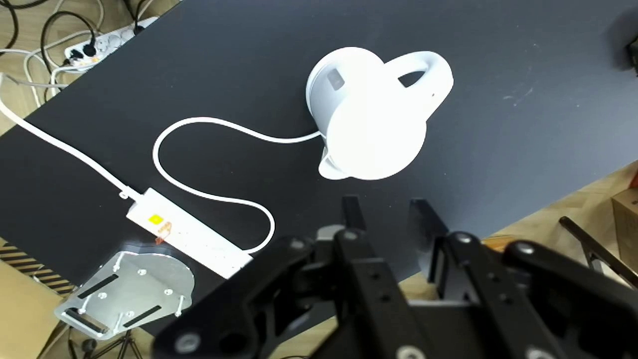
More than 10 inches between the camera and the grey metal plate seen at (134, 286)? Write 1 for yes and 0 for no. 1
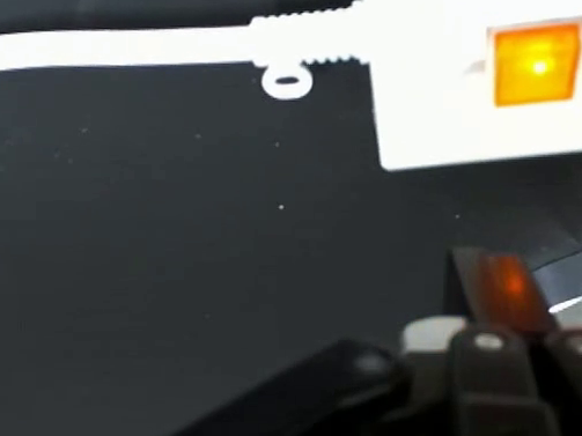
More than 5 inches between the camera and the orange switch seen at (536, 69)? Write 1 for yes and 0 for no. 1
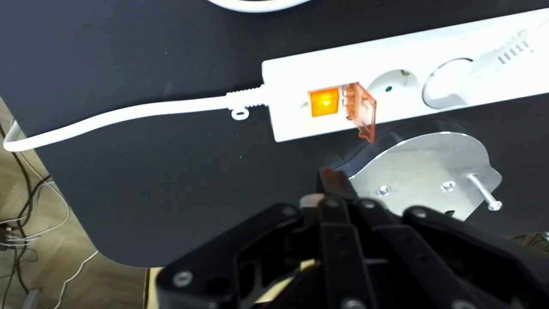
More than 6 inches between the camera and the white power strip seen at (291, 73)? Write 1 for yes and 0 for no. 1
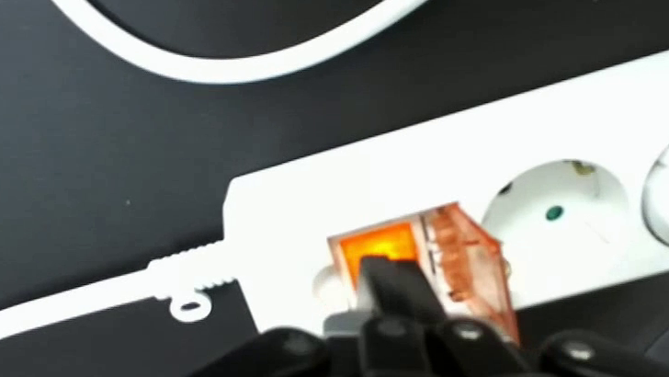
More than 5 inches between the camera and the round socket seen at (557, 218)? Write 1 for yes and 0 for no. 1
